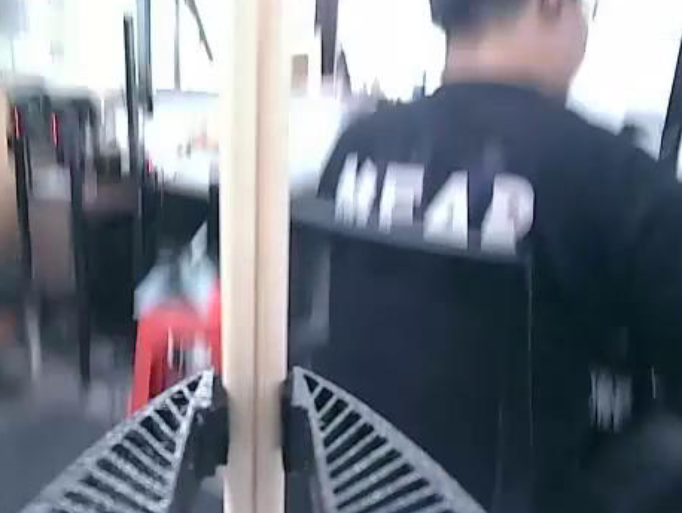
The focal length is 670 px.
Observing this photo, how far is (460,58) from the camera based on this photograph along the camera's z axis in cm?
74.8

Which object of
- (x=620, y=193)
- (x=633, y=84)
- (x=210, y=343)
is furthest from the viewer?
(x=633, y=84)

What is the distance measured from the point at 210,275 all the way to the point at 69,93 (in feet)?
1.882

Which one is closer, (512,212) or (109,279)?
(512,212)

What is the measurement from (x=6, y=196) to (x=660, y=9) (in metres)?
1.601

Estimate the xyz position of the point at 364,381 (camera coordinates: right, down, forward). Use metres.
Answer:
(0.026, 0.141, 0.767)

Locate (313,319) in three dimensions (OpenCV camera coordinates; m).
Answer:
(-0.033, 0.075, 0.796)

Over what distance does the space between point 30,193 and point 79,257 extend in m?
0.201

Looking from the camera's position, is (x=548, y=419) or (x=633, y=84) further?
(x=633, y=84)

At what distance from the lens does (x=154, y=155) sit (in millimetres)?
1624

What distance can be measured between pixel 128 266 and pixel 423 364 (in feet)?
3.572

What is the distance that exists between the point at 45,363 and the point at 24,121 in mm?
571

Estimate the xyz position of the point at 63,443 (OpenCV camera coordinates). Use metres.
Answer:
(-0.242, 0.163, 0.574)

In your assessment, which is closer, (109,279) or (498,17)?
(498,17)

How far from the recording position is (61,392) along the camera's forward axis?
4.825 feet

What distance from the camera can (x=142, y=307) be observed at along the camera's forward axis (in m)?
1.314

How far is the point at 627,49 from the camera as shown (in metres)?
1.695

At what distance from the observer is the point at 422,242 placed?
2.253 ft

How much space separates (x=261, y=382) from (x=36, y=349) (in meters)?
1.501

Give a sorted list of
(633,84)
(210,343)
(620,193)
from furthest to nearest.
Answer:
(633,84), (210,343), (620,193)

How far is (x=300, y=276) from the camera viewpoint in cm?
79.3

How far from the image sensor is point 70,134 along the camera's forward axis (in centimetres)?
151.8

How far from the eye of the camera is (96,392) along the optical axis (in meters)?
1.475
